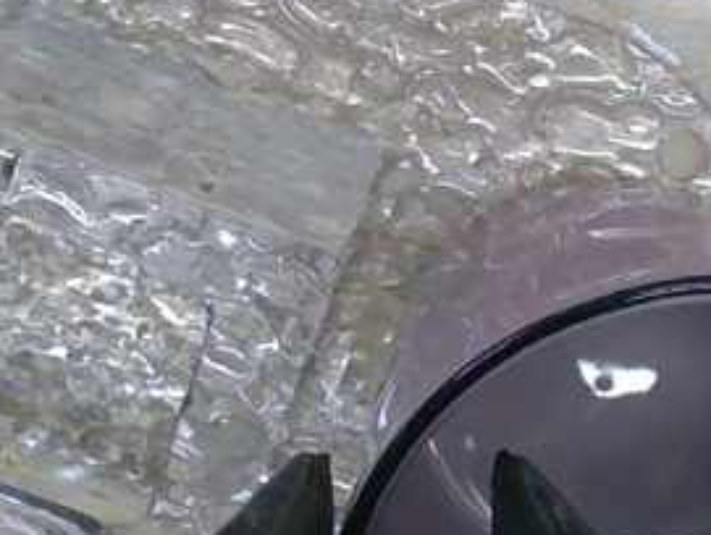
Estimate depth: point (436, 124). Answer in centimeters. Measured from the camera, point (436, 124) is 19.8 centimeters away.
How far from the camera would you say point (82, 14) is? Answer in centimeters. Measured from the camera, point (82, 14) is 19.8 centimeters away.
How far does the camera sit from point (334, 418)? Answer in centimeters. From the lens, point (334, 418) is about 21.3 centimeters away.
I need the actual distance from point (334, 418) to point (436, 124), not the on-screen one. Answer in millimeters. Measured in 3D, the distance from point (334, 418) to point (436, 124) is 63 millimeters.
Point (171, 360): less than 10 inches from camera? Yep
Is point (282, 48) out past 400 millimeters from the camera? Nope
